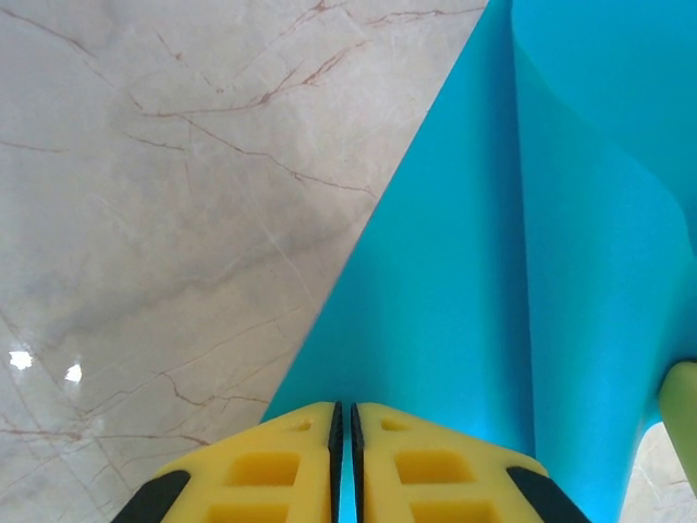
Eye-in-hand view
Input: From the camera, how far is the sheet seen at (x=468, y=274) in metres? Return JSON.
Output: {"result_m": 0.091}
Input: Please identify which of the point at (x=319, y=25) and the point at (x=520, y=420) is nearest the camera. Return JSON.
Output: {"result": "point at (x=319, y=25)"}
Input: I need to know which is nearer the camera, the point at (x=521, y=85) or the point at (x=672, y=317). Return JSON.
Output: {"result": "point at (x=521, y=85)"}
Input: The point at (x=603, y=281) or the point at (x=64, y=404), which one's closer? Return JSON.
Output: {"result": "point at (x=64, y=404)"}
